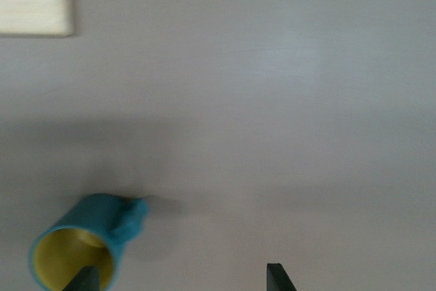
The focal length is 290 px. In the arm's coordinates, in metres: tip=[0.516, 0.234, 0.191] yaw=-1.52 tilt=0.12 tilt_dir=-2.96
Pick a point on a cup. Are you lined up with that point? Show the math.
Cup: pixel (83, 245)
Where the gripper would land: (189, 178)
Error right in the image ≈ -0.123 m
Error up in the image ≈ -0.068 m
Image right, in the arm's axes = (cos(yaw), sin(yaw)) = (cos(-1.52), sin(-1.52)) = (0.051, -0.999)
Image up, in the arm's axes = (-sin(yaw), cos(yaw)) = (0.999, 0.051)
Move = error right × image right + error up × image up = -0.123 × (0.051, -0.999) + (-0.068) × (0.999, 0.051) = (-0.074, 0.119) m
Goal = tip + move = (0.516, 0.234) + (-0.074, 0.119) = (0.442, 0.353) m
Distance to move = √((-0.074)² + 0.119²) = 0.140 m
Lined up (within 0.02 m)? 0.140 ≥ 0.02, so no
